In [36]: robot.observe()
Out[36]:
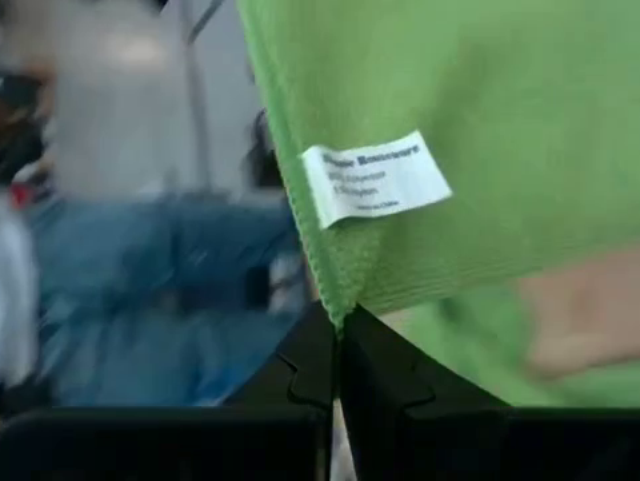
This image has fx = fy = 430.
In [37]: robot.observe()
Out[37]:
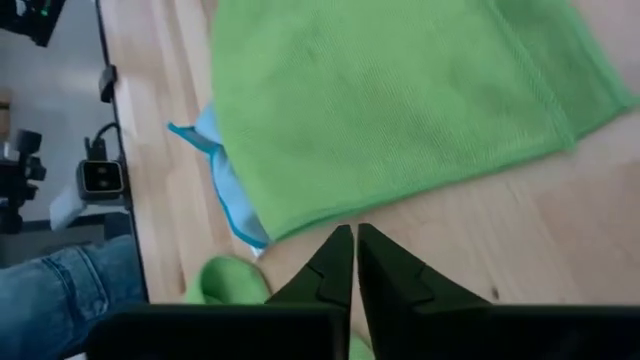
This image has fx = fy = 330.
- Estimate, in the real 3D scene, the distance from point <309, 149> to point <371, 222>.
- 0.2 feet.
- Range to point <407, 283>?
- 0.2 feet.
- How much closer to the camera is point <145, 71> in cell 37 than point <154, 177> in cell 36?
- 8.1 feet.
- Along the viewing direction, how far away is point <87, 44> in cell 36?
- 12.3 feet.
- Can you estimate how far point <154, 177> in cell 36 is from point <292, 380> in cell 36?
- 10.0 feet.
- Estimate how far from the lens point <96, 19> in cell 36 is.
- 11.6 feet.
